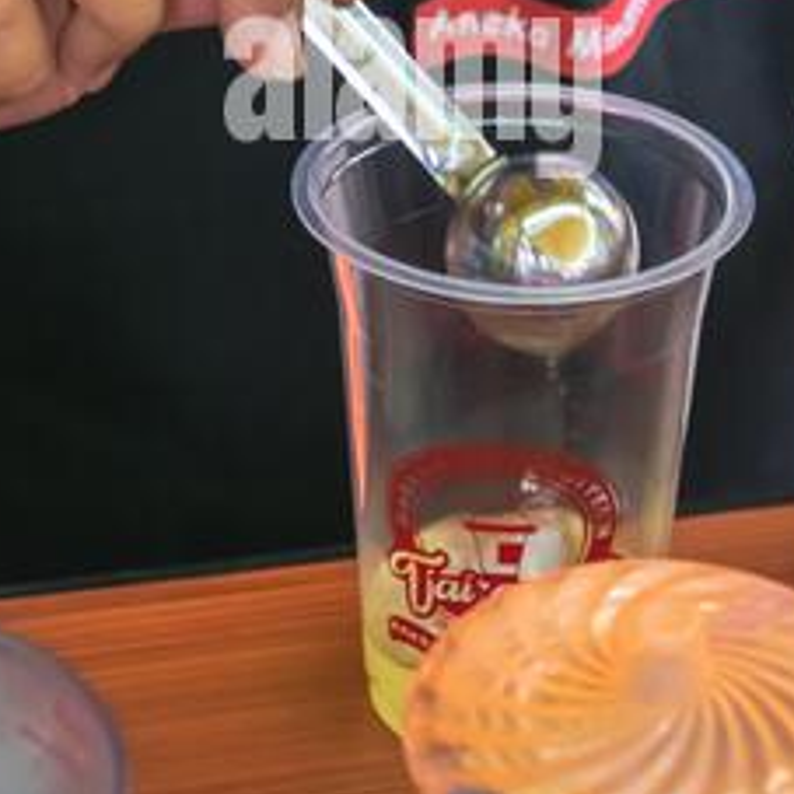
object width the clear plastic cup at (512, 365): 8 centimeters.
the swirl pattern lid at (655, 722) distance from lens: 58 centimeters.
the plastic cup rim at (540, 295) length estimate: 9 centimeters.
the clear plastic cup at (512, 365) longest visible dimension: 14 centimeters.
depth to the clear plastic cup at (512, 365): 71 centimeters.
